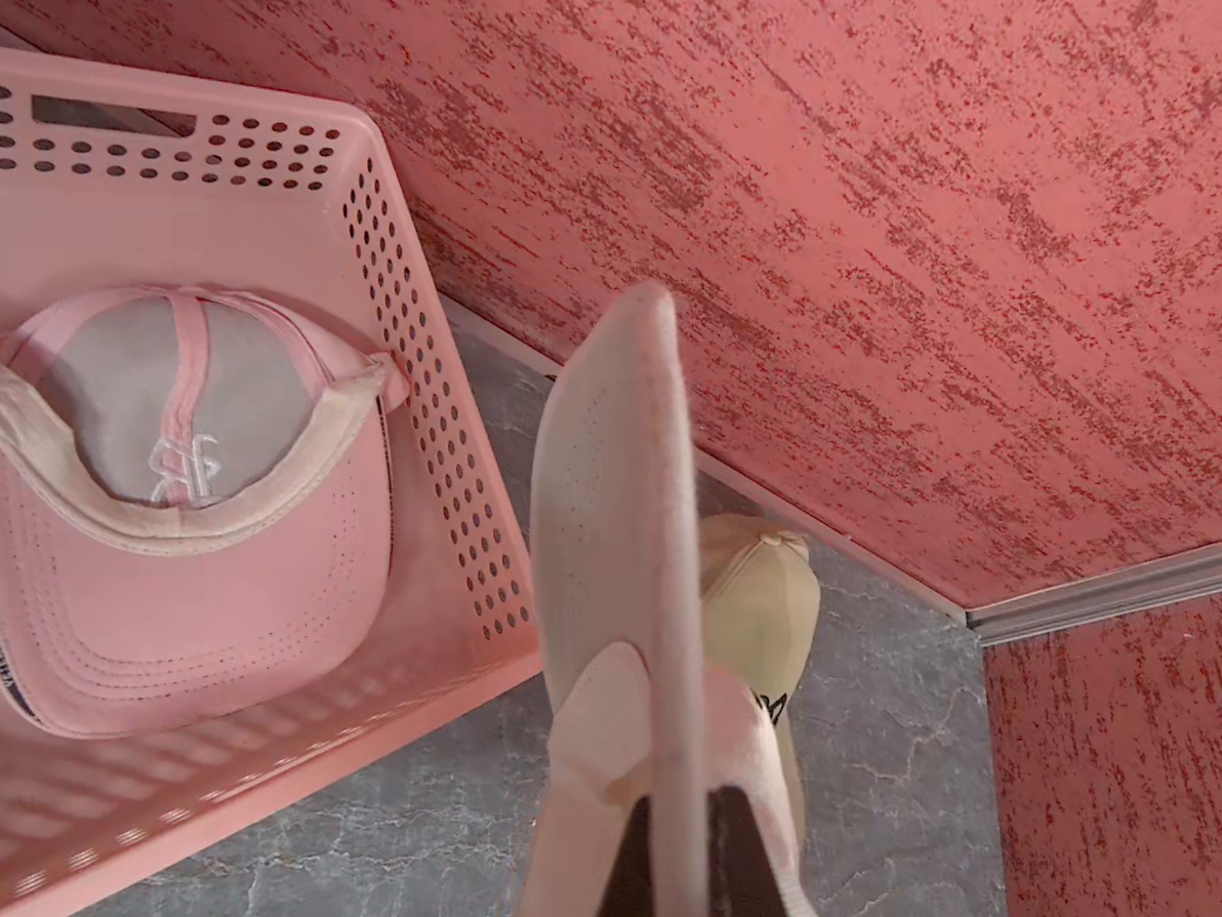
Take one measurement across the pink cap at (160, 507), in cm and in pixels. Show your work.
True size ≈ 20.5 cm
Opposite edges: (104, 291), (214, 715)
Size in the image = √((214 − 104)² + (715 − 291)²) = 438 px
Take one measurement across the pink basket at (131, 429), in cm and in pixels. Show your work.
True size ≈ 34.0 cm
Opposite edges: (68, 59), (202, 847)
Size in the image = √((202 − 68)² + (847 − 59)²) = 799 px
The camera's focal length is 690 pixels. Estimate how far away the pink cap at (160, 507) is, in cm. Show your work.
Distance = focal length × true size ÷ size in the image = 690 × 20.5 ÷ 438 = 32.3 cm
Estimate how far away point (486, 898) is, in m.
0.389
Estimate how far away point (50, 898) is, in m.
0.231
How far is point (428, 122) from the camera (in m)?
0.429
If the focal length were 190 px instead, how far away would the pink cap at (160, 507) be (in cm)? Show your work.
Distance = focal length × true size ÷ size in the image = 190 × 20.5 ÷ 438 = 8.9 cm
